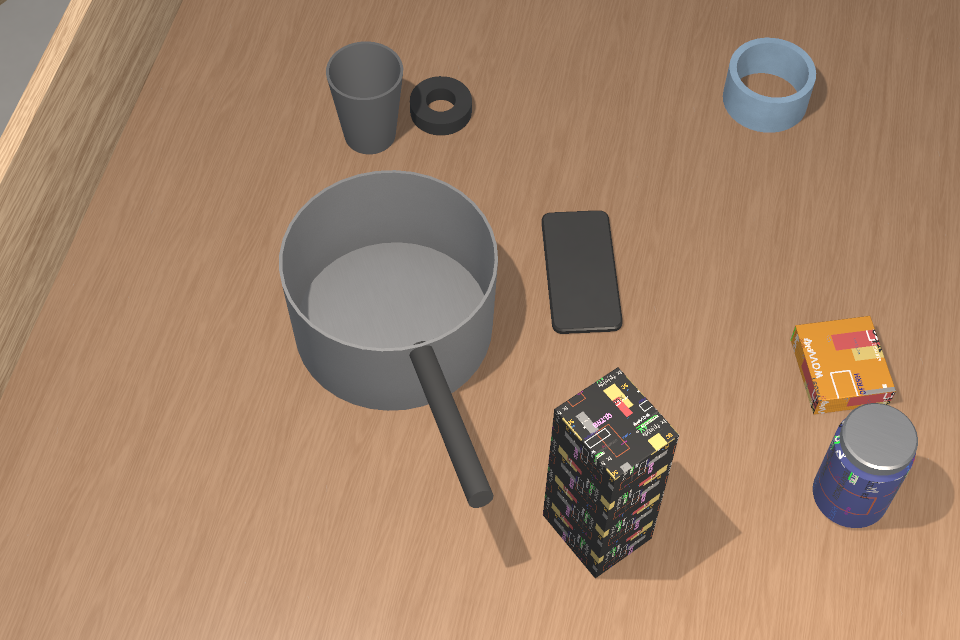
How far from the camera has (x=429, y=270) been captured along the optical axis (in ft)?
4.857

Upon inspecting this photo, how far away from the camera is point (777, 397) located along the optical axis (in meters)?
1.412

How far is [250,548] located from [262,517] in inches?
1.23

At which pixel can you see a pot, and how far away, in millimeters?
(395, 294), 1465 millimeters

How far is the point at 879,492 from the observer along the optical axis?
1.272m

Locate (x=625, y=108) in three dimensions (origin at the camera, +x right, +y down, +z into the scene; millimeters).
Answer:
(157, -228, 1599)

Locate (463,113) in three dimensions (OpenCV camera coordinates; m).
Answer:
(-0.017, -0.218, 1.568)

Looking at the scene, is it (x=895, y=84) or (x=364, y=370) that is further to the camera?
(x=895, y=84)

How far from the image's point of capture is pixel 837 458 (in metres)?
1.270

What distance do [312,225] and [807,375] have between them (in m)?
0.491

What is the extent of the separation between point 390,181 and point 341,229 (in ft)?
0.251

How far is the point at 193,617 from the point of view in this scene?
1.291m

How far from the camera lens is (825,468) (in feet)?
4.285

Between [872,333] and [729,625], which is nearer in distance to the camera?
[729,625]

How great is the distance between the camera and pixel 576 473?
1209mm

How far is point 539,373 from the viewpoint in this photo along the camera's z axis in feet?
4.671

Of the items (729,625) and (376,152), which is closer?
(729,625)

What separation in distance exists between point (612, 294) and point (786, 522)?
28.2cm
